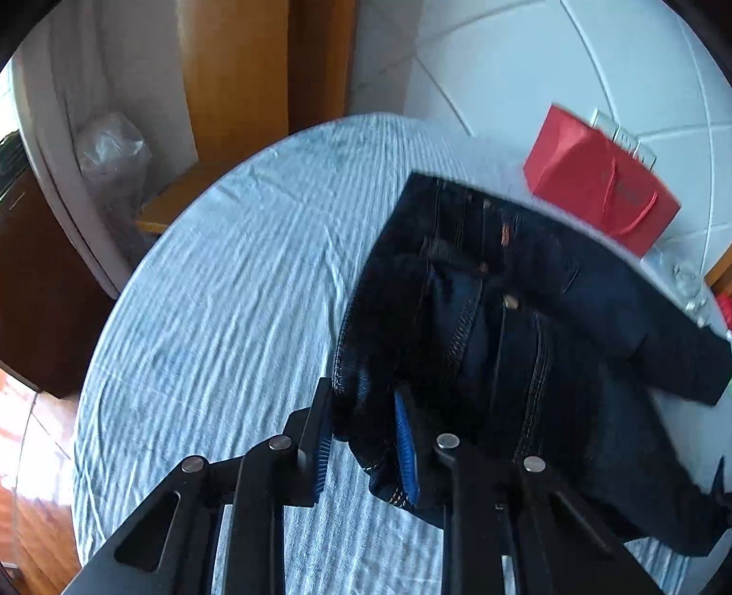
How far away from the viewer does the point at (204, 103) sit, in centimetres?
About 50.4 cm
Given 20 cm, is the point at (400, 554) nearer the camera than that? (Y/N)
Y
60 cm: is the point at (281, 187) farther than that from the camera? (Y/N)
N
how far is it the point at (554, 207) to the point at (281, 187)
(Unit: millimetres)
About 381 mm
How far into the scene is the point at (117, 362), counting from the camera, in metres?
About 0.164 m
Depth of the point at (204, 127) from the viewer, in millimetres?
About 565 mm
